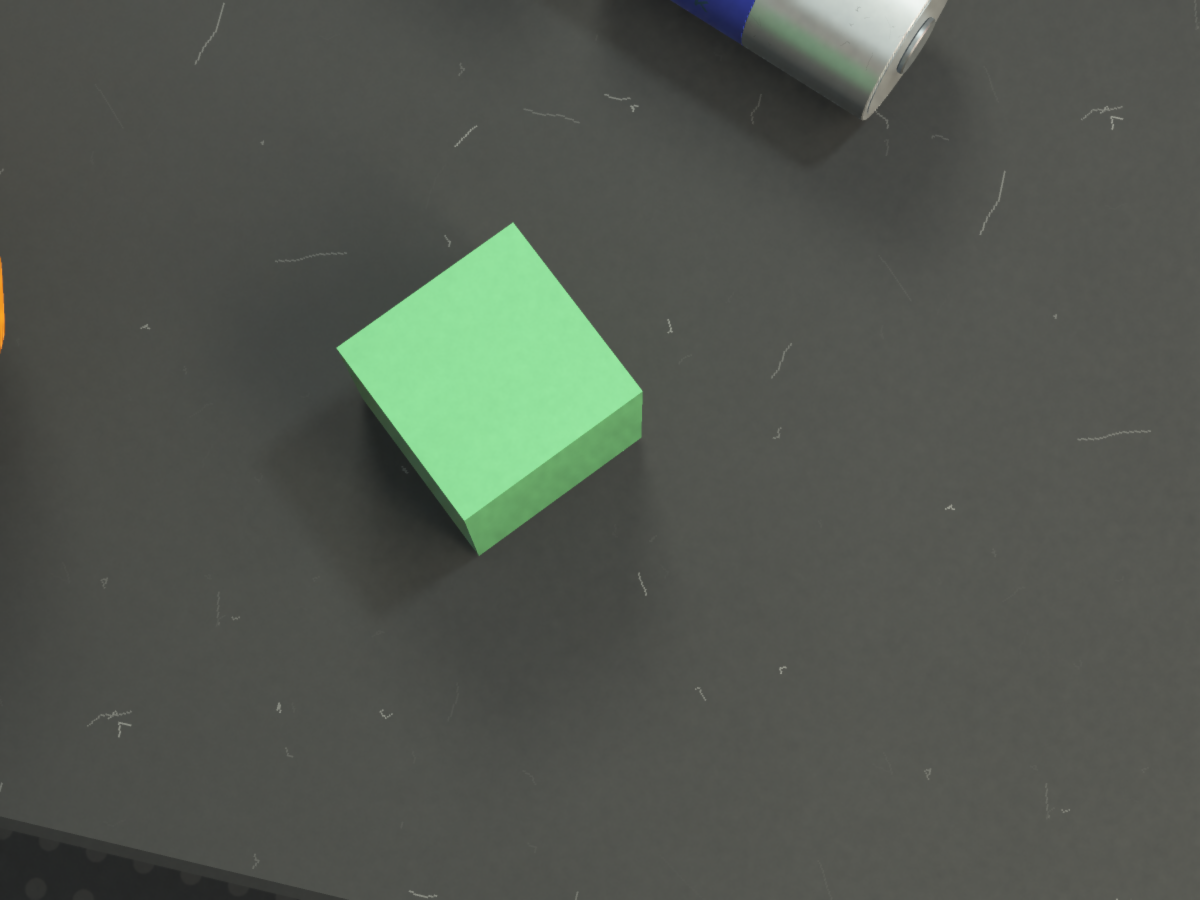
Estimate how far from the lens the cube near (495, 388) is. about 14.5 in
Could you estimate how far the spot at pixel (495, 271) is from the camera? about 14.7 in
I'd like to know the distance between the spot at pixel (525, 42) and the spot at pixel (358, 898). about 6.4 in
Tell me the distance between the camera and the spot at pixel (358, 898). about 15.3 in
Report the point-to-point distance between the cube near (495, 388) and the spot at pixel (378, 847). about 3.4 in
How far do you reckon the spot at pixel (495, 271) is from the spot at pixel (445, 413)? about 1.0 in
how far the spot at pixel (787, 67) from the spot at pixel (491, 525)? about 3.9 in
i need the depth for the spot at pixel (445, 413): about 14.5 in
